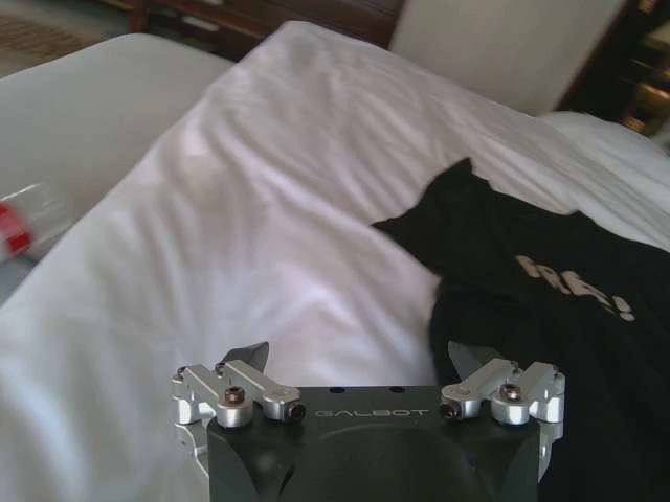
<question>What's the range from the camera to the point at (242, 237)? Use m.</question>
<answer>It's about 0.389 meters away.</answer>
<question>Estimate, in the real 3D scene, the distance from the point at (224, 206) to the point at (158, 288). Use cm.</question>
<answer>About 13.6 centimeters.</answer>
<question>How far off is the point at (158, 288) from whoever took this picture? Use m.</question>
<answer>Depth: 0.289 meters.</answer>
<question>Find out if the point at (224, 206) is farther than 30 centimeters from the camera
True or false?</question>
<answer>True.</answer>
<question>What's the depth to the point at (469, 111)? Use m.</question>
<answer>It's about 1.117 meters away.</answer>
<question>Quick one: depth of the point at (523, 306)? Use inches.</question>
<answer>It's roughly 16.7 inches from the lens.</answer>
